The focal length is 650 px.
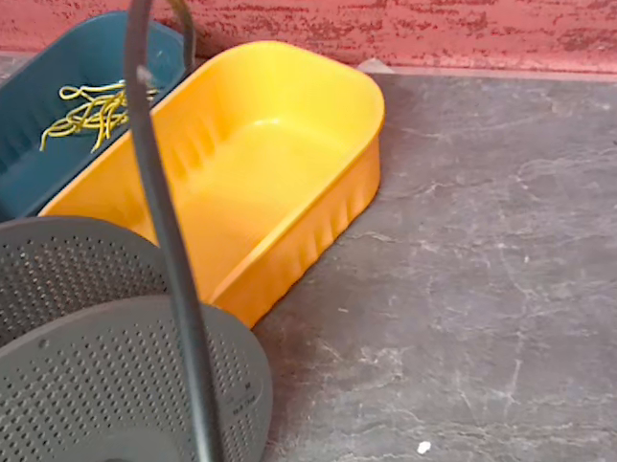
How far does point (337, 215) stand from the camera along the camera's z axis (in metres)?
0.43

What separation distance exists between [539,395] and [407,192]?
0.16 meters

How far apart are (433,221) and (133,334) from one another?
0.27 metres

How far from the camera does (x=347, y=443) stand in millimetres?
358

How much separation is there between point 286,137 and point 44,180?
8.72 inches

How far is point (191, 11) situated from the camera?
2.021ft

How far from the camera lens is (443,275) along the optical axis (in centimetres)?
41.5

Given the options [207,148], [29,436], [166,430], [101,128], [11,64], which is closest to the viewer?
[29,436]

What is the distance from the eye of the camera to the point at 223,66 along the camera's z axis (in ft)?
1.64

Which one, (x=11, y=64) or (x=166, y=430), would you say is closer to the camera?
(x=166, y=430)

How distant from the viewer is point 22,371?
0.20 metres

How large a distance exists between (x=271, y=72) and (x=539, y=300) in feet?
0.81

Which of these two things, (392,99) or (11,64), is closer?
(392,99)

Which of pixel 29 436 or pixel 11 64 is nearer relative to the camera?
pixel 29 436

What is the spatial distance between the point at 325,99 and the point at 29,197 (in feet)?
0.89

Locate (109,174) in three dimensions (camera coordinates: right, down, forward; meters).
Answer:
(-0.147, -0.038, 0.465)

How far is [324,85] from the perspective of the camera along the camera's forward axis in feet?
1.57

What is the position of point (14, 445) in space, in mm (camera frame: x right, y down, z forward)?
(-100, 68, 203)

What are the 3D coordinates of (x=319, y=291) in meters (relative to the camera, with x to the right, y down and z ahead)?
(0.004, 0.038, 0.427)

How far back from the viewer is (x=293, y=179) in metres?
0.49

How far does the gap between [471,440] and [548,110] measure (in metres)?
0.24

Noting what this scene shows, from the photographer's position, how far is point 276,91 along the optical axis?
51.2 centimetres

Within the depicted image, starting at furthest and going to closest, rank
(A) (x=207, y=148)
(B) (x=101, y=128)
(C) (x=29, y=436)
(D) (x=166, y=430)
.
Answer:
(B) (x=101, y=128) → (A) (x=207, y=148) → (D) (x=166, y=430) → (C) (x=29, y=436)
